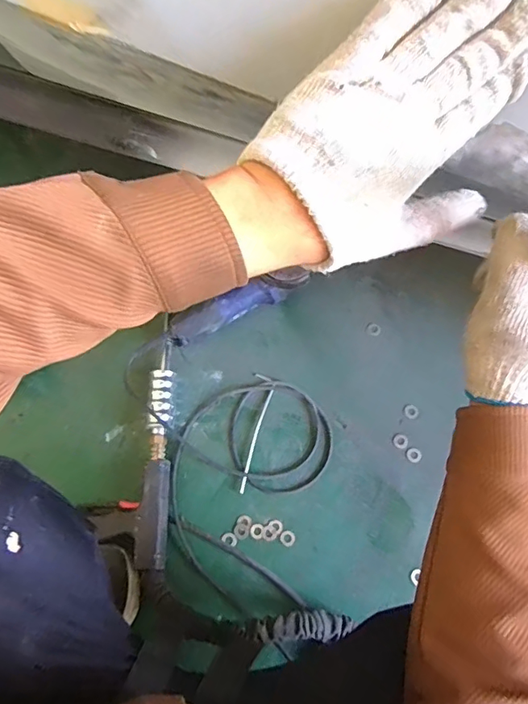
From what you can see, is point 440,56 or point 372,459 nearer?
point 440,56

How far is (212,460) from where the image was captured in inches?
32.86

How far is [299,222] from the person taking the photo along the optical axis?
0.958 ft

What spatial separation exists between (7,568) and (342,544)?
20.49 inches

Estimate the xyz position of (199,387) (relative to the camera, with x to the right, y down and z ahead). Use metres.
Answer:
(-0.115, 0.064, 0.892)

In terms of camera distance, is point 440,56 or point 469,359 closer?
point 440,56

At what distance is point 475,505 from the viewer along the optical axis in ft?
1.154

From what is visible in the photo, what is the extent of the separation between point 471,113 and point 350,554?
2.160 feet

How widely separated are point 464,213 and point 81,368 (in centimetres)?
74.9

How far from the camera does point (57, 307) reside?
268mm

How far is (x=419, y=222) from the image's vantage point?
314 millimetres

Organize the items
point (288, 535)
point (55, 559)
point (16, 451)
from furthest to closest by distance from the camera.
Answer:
point (16, 451) → point (288, 535) → point (55, 559)

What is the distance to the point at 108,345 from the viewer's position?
894 millimetres

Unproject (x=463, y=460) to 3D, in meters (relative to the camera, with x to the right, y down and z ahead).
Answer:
(0.152, 0.083, 0.367)

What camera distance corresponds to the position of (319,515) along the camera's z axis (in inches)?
30.99

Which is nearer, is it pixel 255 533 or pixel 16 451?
pixel 255 533

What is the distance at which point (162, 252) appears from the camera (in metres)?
0.274

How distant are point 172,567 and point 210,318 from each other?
415mm

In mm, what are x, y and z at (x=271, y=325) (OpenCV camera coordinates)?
(14, -47, 886)

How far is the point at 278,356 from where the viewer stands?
0.873 metres

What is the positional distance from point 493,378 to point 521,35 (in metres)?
0.203

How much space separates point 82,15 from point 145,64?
2.03 inches

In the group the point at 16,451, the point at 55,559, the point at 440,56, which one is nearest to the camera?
the point at 440,56
